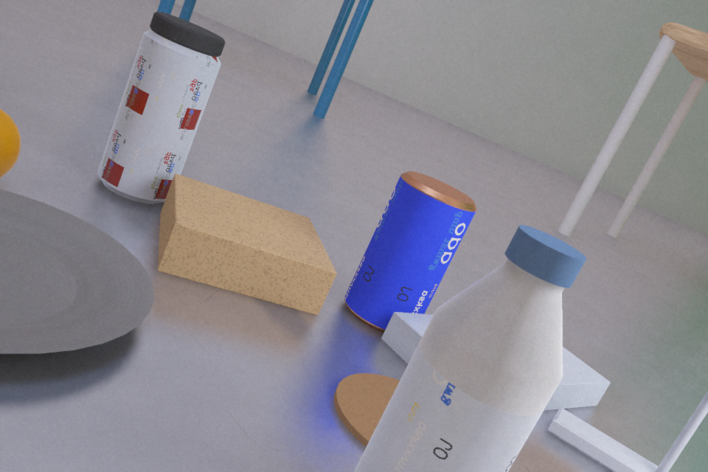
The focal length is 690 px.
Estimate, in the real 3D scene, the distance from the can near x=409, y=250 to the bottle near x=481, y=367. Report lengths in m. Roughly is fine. Around 0.26 m, point to point.
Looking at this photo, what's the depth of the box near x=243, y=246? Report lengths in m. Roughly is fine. It's about 0.49 m away.
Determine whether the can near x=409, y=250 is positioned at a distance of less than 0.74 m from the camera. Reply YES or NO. YES
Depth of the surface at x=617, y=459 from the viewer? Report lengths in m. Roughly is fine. Roughly 0.49 m.
